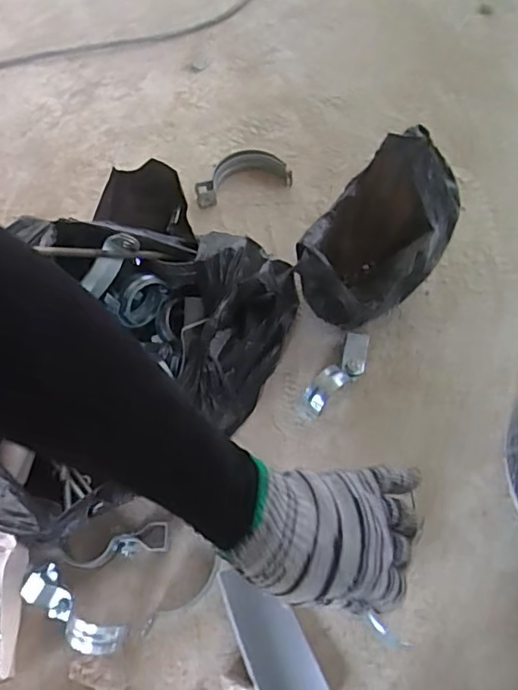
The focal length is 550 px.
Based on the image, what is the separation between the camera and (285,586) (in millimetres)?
380

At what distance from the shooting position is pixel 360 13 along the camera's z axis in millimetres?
907

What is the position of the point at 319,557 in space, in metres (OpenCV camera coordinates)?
(0.041, 0.146, 0.373)

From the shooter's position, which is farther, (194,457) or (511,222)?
(511,222)

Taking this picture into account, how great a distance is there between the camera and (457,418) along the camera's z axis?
0.553 meters

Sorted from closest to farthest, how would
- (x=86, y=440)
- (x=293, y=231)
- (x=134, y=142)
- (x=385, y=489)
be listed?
1. (x=86, y=440)
2. (x=385, y=489)
3. (x=293, y=231)
4. (x=134, y=142)

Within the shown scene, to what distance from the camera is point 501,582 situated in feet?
1.570

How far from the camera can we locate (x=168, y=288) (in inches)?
22.14

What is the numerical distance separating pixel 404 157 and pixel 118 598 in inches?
18.67

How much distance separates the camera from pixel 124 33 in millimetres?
867

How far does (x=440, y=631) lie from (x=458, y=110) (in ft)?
2.203

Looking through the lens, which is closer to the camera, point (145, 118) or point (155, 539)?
point (155, 539)

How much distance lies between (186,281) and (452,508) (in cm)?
33.7

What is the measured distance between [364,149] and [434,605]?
559 mm

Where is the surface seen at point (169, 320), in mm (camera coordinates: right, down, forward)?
(-94, -26, 573)

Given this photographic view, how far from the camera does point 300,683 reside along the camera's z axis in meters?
0.442

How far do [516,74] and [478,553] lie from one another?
2.161 feet

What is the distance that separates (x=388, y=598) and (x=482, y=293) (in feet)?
1.220

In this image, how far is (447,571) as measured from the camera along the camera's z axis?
0.487 m

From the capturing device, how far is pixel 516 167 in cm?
73.8

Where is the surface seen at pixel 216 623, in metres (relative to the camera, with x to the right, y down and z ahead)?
(-0.037, 0.241, 0.471)

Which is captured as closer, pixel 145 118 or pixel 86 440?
pixel 86 440

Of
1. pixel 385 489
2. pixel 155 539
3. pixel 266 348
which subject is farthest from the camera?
pixel 266 348
